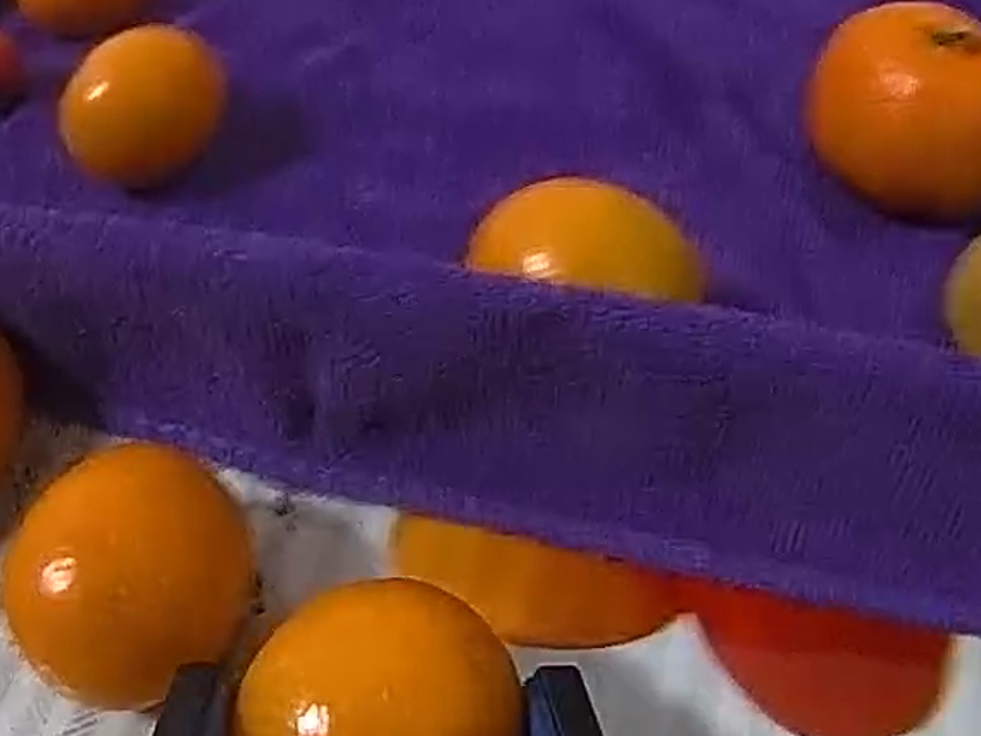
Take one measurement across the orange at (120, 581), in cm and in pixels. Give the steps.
Actual size ≈ 3.4 cm
Edges: (26, 658), (229, 495)
Size in the image = sqrt((229 - 26)^2 + (658 - 495)^2) = 260 px
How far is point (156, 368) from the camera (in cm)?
15.9
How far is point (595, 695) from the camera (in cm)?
13.4
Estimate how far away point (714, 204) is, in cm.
18.6
